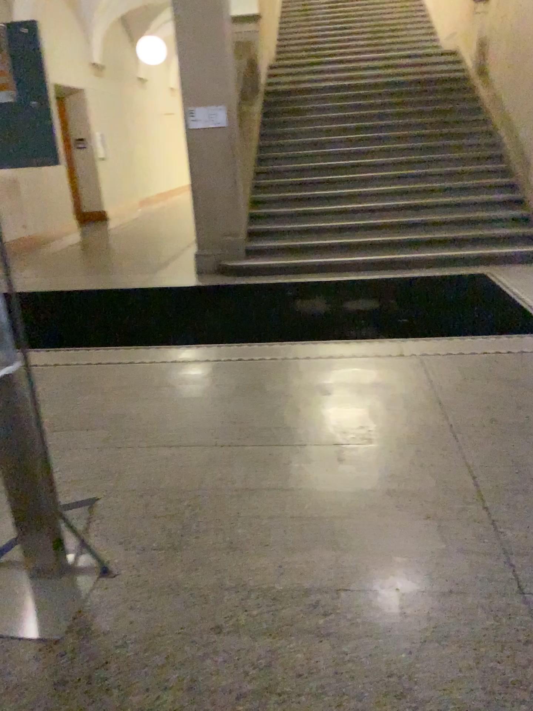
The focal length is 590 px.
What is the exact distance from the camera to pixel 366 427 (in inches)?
120

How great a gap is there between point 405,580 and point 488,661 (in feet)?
1.22

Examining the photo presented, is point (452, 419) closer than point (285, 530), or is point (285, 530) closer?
point (285, 530)

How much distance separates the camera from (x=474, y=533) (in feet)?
7.25

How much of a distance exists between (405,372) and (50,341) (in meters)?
2.84

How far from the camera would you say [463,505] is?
2.38 m

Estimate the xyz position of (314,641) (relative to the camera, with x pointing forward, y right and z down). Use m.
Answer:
(1.78, 0.15, 0.89)

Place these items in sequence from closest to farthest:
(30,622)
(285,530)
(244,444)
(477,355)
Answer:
(30,622), (285,530), (244,444), (477,355)

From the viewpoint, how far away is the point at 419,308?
193 inches

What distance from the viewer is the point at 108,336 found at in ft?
15.7

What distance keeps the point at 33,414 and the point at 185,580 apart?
2.58 feet

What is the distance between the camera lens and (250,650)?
5.80 feet

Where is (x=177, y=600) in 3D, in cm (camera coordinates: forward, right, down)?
(198, -30, 85)

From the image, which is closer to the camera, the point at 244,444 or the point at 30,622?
the point at 30,622

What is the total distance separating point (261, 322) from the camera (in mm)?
4891

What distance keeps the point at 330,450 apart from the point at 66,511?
124 centimetres

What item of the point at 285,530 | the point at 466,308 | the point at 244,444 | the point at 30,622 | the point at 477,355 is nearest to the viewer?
the point at 30,622

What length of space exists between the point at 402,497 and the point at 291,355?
72.3 inches

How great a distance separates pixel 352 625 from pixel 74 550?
1.08m

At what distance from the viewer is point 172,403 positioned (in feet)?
11.5

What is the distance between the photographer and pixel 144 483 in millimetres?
2676

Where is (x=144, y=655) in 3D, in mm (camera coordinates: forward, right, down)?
(1774, -366, 930)

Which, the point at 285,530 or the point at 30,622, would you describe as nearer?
the point at 30,622
